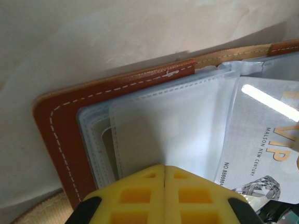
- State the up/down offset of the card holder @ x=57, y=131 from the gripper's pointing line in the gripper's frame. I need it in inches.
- 1.5 inches up
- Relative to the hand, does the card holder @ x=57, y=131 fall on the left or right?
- left
